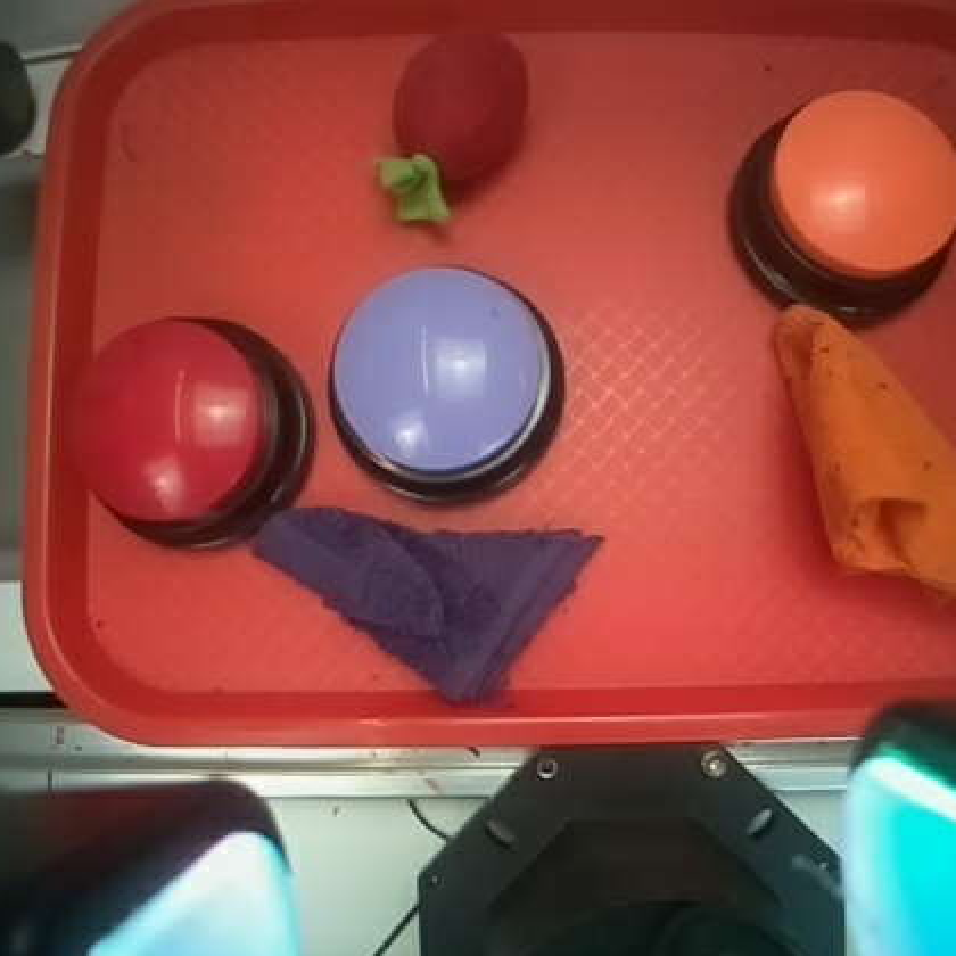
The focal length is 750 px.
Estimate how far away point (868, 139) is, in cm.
26.3
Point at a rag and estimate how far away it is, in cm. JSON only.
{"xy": [893, 481], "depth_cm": 22.7}
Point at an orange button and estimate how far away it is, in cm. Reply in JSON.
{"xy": [861, 192], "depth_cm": 26.3}
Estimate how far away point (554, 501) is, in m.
0.293
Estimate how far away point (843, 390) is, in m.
0.243
